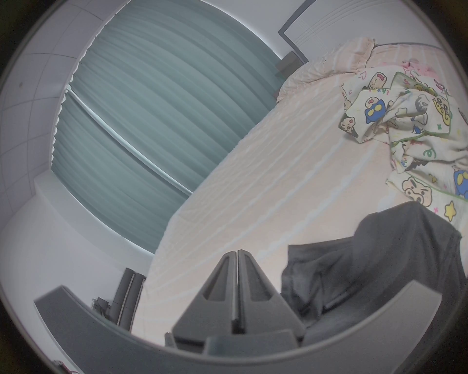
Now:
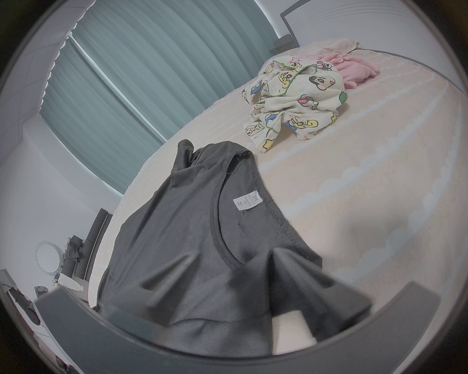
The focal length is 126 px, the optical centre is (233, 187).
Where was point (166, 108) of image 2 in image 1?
[184, 157]
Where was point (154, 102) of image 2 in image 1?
[169, 152]
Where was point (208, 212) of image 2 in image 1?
out of view
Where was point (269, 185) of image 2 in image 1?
out of view
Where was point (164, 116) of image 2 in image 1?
[183, 166]
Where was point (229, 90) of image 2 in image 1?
[247, 126]
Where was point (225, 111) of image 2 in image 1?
[283, 150]
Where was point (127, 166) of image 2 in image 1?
[149, 222]
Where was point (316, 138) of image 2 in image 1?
out of view
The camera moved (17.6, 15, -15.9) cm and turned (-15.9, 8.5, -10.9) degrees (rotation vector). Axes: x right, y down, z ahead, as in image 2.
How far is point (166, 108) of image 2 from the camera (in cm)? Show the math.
Same point in image 1: (184, 157)
Lens distortion: too large to triangulate
Depth ~ 121.2 cm
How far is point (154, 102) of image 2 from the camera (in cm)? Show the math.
Same point in image 1: (169, 152)
Lens distortion: too large to triangulate
Depth ~ 113.2 cm
